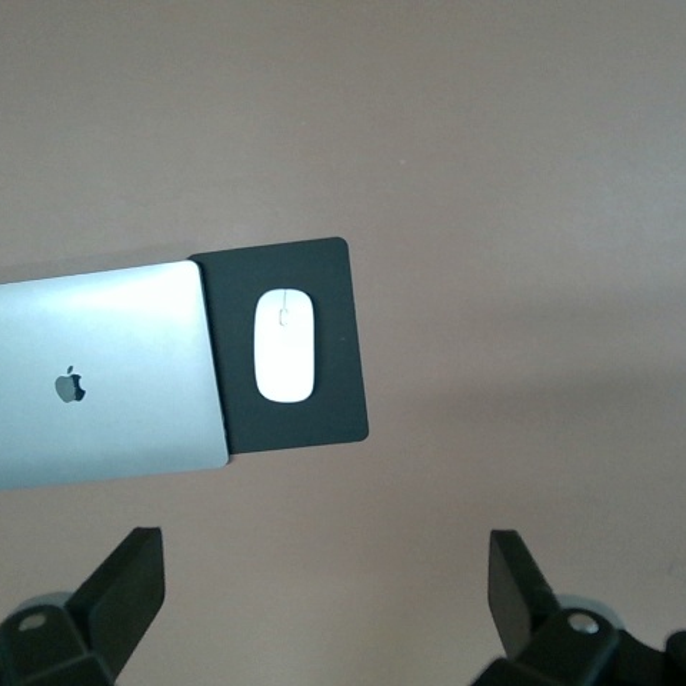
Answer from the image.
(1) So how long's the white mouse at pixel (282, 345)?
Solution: 112 mm
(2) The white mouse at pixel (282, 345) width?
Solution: 58 mm
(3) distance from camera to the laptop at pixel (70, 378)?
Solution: 558 mm
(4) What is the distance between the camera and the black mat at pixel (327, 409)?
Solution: 569 mm
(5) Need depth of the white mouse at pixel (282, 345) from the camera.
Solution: 542 mm
